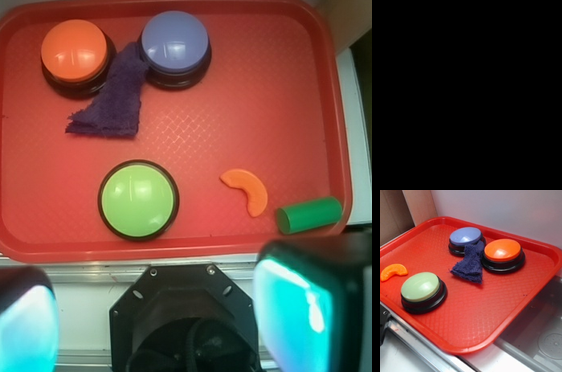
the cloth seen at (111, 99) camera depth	11.0 inches.
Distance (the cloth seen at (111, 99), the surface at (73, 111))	1.9 inches.
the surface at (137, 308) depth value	10.0 inches.
